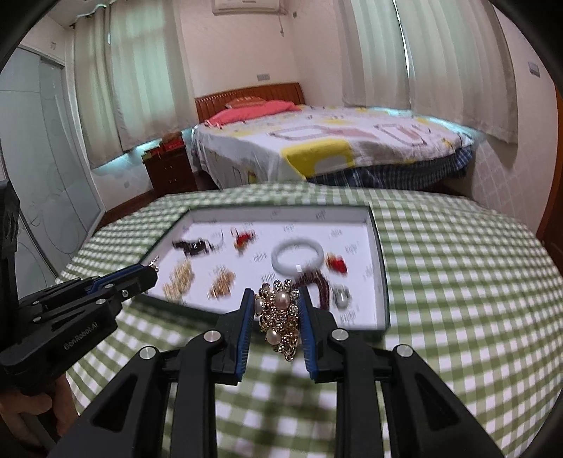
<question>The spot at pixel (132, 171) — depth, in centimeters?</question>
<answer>I'd estimate 196.7 centimeters.</answer>
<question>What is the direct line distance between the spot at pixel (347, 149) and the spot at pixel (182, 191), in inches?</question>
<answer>That's roughly 74.7 inches.</answer>
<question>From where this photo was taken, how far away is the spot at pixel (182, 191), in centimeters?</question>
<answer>Roughly 203.3 centimeters from the viewpoint.</answer>
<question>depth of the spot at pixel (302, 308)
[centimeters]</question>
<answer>Estimated at 9.9 centimeters.</answer>
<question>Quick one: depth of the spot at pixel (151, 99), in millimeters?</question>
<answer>1632 millimeters.</answer>
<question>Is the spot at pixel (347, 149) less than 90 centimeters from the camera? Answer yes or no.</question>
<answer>Yes.</answer>
